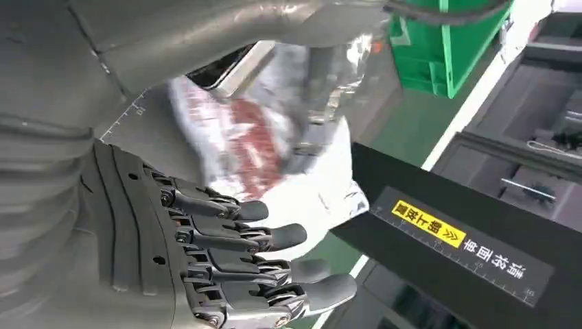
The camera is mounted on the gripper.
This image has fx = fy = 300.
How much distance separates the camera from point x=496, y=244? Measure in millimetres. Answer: approx. 346 millimetres
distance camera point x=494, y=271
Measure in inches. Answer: approx. 13.1 inches
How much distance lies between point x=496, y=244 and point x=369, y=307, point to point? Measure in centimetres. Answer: approx. 246.7 centimetres
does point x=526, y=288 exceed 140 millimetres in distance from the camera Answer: yep
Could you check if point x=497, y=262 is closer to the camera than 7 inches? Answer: nope
